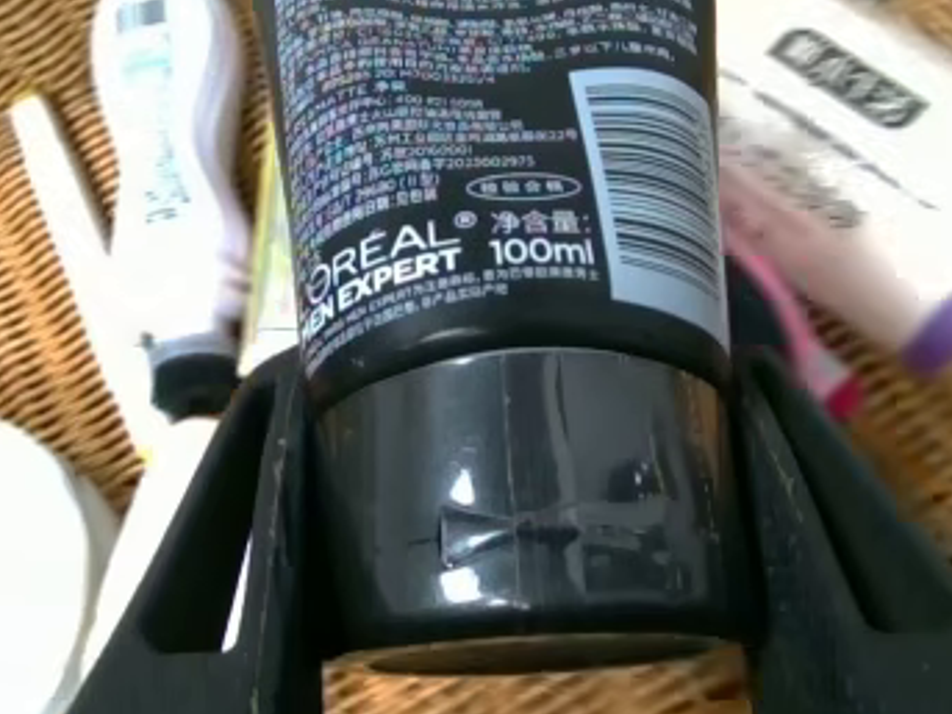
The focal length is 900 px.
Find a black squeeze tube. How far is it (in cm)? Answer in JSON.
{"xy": [487, 34], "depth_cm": 10.5}
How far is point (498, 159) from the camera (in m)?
0.10
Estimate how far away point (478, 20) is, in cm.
10.5
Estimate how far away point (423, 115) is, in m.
0.10
